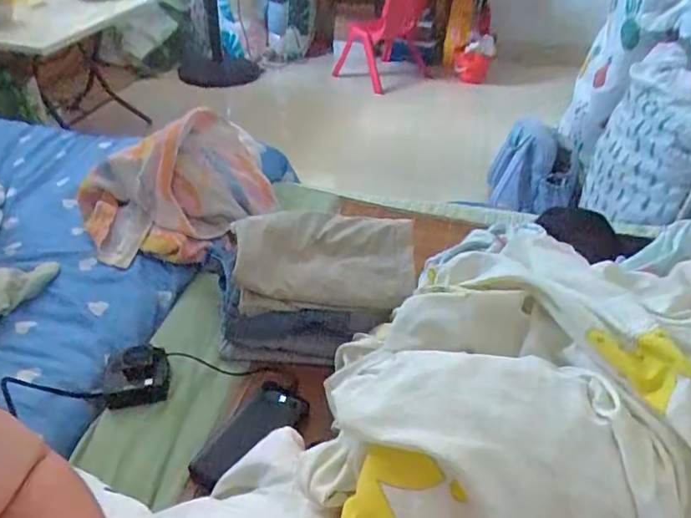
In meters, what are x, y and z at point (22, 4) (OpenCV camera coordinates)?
(-1.032, -0.813, 1.731)

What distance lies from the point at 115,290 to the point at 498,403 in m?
0.678

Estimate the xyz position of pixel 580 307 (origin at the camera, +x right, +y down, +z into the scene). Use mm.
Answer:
(226, 46, 536)

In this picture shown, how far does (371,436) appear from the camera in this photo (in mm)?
400

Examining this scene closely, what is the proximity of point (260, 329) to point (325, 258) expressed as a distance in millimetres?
139

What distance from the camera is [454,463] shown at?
381mm

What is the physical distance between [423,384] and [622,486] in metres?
0.154

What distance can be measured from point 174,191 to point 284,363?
1.243 ft

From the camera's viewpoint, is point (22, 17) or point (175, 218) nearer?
point (175, 218)

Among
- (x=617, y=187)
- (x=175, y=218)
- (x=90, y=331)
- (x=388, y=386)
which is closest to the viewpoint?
(x=388, y=386)

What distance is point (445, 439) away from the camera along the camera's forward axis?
1.280ft

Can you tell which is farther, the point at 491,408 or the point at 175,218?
the point at 175,218

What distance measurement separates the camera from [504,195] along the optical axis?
2.004 meters

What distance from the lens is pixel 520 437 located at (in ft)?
1.291

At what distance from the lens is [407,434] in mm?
397

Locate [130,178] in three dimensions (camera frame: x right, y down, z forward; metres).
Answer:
(-0.383, -0.144, 0.970)

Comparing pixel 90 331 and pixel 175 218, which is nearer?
pixel 90 331

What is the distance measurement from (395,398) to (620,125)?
155.9 cm

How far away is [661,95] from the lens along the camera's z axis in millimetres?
1499

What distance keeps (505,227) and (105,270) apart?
67.1 centimetres

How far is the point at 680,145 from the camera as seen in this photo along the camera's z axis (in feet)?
4.686

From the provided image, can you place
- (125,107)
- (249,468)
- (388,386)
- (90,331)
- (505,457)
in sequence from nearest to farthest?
(505,457) → (388,386) → (249,468) → (90,331) → (125,107)

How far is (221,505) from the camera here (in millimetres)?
446
